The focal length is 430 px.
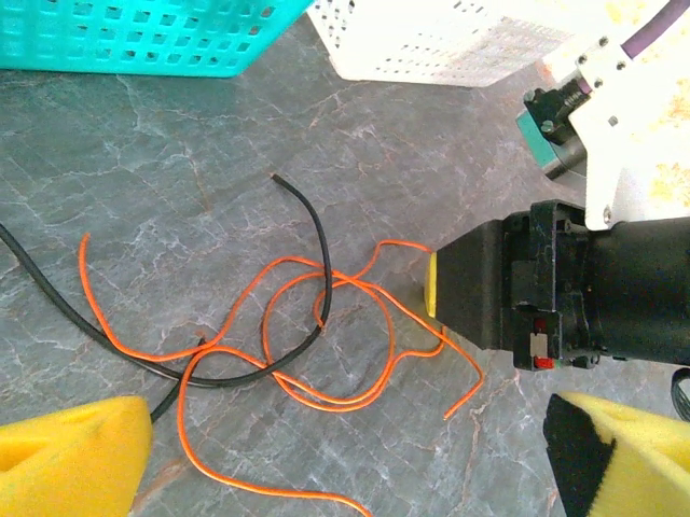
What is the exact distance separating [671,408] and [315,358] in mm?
327

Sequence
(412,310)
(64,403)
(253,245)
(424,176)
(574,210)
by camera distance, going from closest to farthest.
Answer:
(64,403), (574,210), (253,245), (412,310), (424,176)

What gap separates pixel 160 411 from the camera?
15.2 cm

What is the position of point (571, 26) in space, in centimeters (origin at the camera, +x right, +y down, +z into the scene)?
(15.7, -15.7, 28.3)

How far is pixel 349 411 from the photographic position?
0.641 ft

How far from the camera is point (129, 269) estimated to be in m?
0.172

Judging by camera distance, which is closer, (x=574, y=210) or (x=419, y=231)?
(x=574, y=210)

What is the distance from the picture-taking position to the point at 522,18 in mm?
243

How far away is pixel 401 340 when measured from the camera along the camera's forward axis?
0.753 ft

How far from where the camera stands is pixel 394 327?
230 mm

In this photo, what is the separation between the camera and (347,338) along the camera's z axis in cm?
21.3

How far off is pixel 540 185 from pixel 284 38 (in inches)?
10.38

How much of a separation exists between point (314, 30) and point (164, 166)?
7.03 inches

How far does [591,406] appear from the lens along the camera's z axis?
0.081 metres

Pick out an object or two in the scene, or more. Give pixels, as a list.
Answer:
- crossing thin black cable (328, 275)

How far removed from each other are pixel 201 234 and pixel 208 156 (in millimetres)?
46

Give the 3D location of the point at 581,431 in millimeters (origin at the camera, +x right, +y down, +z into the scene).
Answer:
(46, 32, 79)

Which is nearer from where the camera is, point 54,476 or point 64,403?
point 54,476
